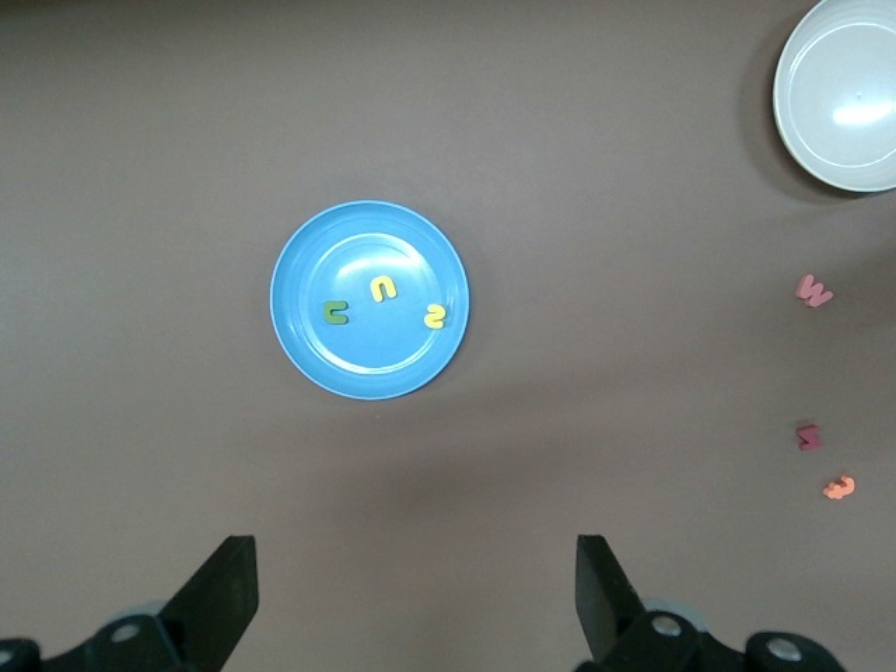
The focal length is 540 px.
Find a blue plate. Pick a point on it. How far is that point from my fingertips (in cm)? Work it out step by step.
Where the fingertips would meet: pixel (418, 547), depth: about 16.4 cm
Blue plate: pixel (368, 283), depth: about 55.3 cm
Ahead = object depth - fingertip depth = 55.3 - 16.4 = 38.9 cm
Right of the fingertips: about -7.5 cm
Down from the fingertips: about -12.2 cm
Straight-line distance = sqrt(ahead^2 + right^2 + down^2) = sqrt(38.9^2 + (-7.5)^2 + (-12.2)^2) = 41.5 cm
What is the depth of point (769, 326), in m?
0.57
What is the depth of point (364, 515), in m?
0.58
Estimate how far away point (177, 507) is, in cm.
58.0
